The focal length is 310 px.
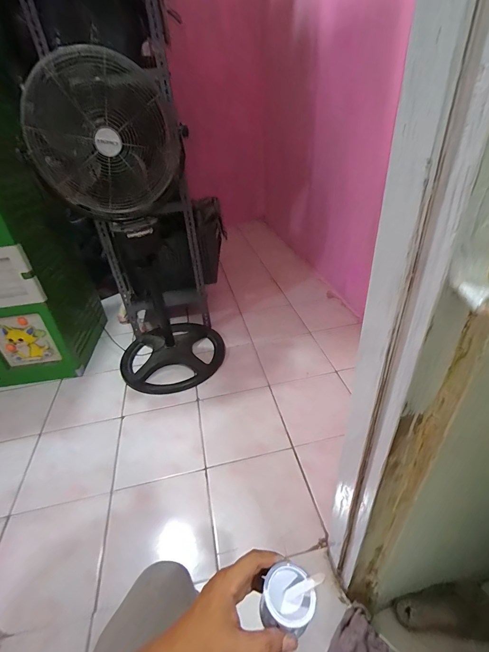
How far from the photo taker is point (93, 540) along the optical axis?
902 mm

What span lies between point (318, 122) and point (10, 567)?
2631 mm

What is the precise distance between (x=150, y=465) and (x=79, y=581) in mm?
333

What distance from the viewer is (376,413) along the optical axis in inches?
16.03

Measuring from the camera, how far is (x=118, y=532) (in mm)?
917

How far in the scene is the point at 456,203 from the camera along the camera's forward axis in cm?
24.1

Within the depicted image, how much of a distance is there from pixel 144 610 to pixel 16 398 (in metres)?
1.292

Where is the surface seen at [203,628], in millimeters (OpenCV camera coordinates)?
(-42, 313, 323)

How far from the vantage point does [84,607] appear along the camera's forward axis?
2.537 feet

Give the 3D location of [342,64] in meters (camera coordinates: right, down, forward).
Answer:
(0.571, -1.529, 1.828)

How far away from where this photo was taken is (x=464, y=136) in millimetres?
225

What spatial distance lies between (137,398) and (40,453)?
381 millimetres

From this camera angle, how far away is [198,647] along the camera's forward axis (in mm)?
317

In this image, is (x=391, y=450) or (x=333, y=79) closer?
(x=391, y=450)

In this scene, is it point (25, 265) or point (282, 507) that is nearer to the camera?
point (282, 507)

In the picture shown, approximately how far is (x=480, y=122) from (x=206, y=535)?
102.1 centimetres

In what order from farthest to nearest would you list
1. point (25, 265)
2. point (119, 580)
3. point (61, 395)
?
point (61, 395) > point (25, 265) > point (119, 580)

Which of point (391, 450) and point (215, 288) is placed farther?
point (215, 288)

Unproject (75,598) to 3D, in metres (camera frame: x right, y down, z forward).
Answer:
(-0.428, 0.690, 0.792)

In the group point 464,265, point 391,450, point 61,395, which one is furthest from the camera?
point 61,395

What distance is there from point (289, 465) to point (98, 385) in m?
0.916

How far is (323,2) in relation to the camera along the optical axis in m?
1.688

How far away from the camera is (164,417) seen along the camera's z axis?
123.5 cm
